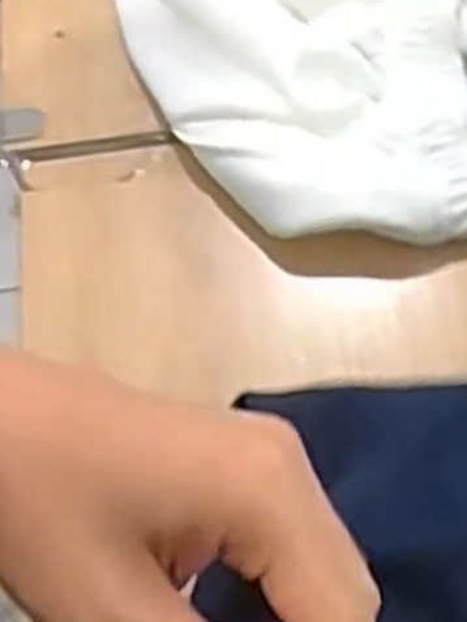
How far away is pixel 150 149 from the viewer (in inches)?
22.89

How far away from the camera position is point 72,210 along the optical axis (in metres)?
0.579

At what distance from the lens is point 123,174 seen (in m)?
0.576

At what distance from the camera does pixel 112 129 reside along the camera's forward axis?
596 mm

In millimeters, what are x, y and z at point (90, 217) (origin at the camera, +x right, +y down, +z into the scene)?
(-78, -53, 579)

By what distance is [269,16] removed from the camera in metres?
0.557

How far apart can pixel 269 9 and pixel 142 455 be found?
1.108 ft

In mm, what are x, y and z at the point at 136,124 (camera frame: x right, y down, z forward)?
(-56, -107, 594)

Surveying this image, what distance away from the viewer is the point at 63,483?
0.291 m

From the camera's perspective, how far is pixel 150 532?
289 mm

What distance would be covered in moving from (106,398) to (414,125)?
0.978 ft

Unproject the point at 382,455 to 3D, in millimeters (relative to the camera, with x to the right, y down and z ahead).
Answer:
(62, 59, 435)

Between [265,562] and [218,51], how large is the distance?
1.140 ft

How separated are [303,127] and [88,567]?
309 mm

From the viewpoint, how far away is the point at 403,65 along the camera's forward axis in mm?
556

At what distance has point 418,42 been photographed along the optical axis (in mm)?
558
